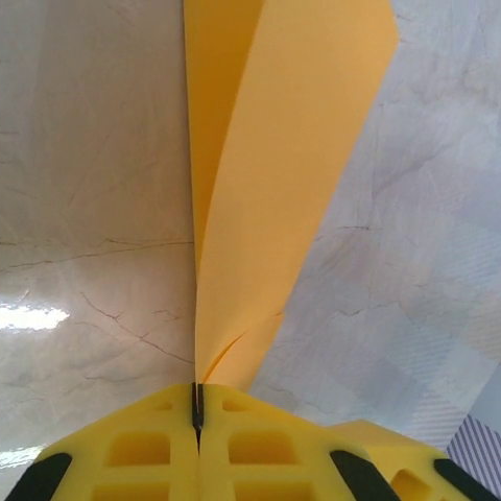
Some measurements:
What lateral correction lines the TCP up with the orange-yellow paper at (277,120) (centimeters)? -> My estimate is 2.6 centimeters right.
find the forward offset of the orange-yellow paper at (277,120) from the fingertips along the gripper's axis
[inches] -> Approximately 2.8 inches.
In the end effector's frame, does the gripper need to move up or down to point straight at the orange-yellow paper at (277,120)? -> It's up.
